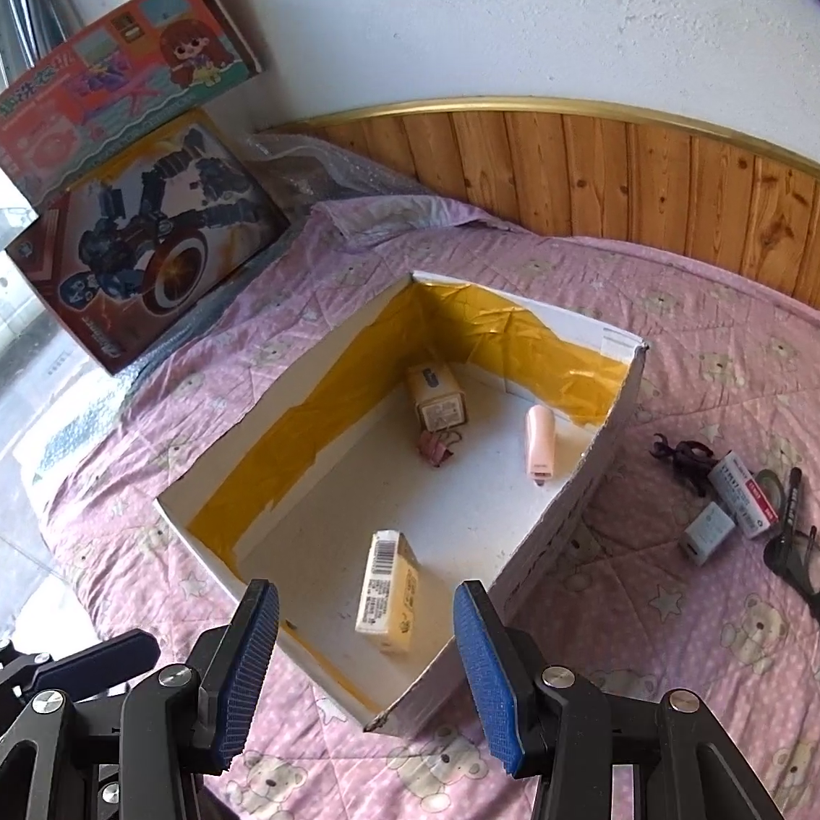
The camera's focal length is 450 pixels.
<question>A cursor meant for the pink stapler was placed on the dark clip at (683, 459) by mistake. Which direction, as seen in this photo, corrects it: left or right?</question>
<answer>left</answer>
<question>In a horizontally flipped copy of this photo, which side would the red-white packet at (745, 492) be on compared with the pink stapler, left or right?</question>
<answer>left</answer>
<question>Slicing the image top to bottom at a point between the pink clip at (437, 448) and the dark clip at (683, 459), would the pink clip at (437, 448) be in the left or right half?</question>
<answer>left</answer>
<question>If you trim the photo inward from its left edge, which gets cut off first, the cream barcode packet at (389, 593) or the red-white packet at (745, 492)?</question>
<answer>the cream barcode packet</answer>
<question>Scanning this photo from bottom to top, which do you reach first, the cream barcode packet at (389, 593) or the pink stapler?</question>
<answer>the cream barcode packet</answer>
